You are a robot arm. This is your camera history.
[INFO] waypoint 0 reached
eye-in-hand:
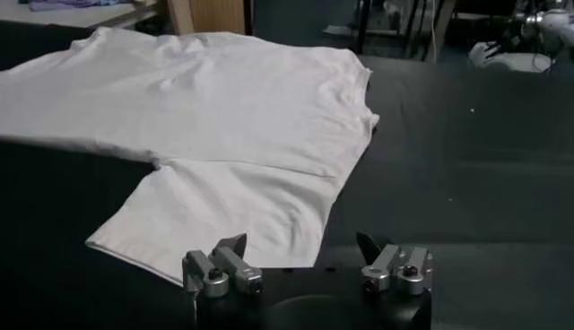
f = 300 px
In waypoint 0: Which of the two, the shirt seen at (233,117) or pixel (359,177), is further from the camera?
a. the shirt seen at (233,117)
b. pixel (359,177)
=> a
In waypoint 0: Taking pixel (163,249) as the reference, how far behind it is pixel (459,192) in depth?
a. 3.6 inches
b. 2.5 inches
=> b
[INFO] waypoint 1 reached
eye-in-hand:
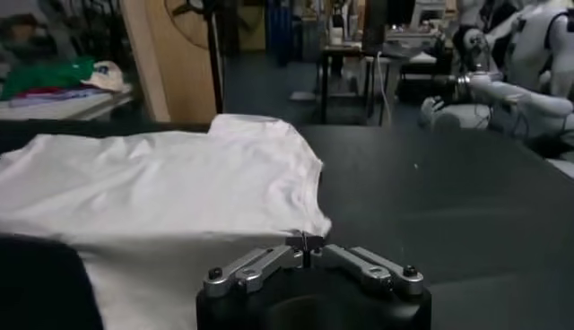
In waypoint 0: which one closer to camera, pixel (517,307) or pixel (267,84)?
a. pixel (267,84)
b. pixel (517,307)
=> b
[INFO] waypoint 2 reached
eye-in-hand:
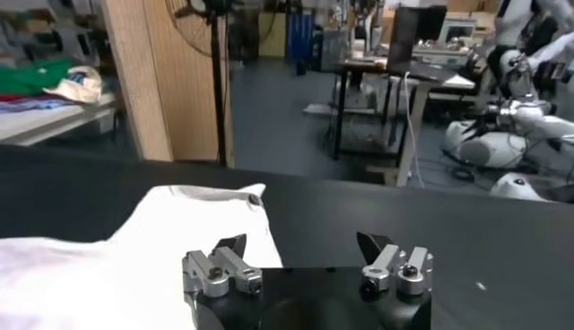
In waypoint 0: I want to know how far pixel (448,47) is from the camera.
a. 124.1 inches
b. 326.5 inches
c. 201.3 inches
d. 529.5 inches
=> a
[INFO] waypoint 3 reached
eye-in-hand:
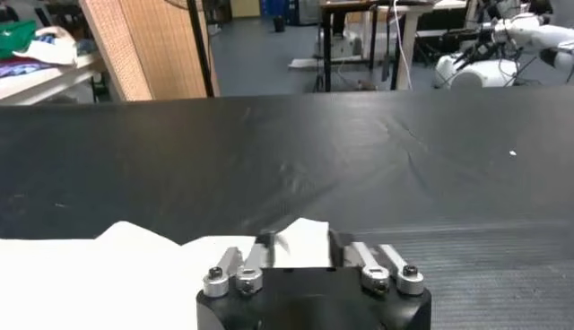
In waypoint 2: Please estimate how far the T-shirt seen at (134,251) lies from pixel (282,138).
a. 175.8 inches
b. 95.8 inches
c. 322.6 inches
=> b
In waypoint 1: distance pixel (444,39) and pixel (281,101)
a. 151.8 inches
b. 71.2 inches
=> b
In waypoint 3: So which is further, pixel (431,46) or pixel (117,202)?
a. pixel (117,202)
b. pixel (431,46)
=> b
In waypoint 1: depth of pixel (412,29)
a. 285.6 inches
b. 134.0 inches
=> b
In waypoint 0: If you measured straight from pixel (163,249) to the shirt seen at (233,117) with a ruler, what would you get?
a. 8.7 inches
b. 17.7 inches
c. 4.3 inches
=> a
